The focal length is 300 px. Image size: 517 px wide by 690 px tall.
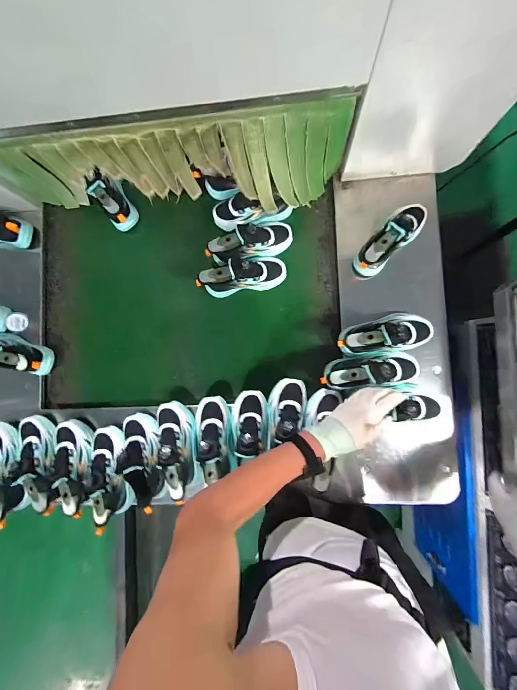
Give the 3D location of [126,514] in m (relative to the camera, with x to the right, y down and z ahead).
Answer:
(-0.520, 0.667, 1.180)

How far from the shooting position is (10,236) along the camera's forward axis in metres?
0.788

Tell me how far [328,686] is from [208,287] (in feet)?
2.226

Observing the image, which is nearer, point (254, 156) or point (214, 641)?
point (214, 641)

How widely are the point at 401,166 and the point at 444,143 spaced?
0.301 ft

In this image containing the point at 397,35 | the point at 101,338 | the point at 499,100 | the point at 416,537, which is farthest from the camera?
the point at 416,537

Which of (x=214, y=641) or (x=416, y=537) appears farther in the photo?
(x=416, y=537)

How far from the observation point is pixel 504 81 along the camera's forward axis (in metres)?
0.502

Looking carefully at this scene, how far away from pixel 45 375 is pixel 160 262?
1.607 feet

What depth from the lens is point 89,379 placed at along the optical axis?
2.814 feet

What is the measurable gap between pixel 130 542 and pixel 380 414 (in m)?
1.169

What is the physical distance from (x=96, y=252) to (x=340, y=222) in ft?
2.255

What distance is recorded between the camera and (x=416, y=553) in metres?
1.092

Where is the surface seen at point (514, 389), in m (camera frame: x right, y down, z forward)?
(0.481, 0.084, 0.563)

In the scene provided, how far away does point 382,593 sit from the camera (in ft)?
1.264

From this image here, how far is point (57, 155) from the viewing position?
2.106 feet

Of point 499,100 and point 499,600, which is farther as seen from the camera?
point 499,600

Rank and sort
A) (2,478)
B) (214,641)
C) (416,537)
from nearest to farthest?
(214,641) < (2,478) < (416,537)

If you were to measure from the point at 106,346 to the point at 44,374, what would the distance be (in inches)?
6.99

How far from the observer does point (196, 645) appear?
0.227 meters

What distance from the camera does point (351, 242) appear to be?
746 mm

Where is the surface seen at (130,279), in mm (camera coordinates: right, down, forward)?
(-411, -210, 961)

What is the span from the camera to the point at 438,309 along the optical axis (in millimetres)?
699
